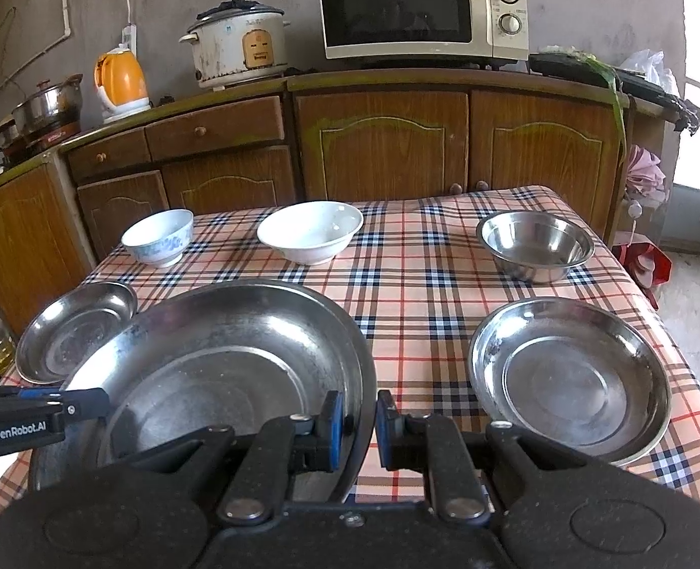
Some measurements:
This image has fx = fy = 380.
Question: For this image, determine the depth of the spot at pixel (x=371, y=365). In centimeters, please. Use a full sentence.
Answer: The depth of the spot at pixel (x=371, y=365) is 15.2 centimeters.

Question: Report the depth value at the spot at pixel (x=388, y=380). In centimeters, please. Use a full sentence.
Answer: The camera is separated from the spot at pixel (x=388, y=380) by 35.1 centimeters.

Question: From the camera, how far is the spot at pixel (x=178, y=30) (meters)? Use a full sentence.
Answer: The camera is separated from the spot at pixel (x=178, y=30) by 1.080 meters.

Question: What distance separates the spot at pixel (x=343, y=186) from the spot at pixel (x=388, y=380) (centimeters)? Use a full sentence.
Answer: Measured in 3D, the distance from the spot at pixel (x=343, y=186) to the spot at pixel (x=388, y=380) is 59.8 centimeters.

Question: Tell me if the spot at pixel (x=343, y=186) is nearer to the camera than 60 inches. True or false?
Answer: True.

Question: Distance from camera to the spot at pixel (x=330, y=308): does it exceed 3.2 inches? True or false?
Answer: True.

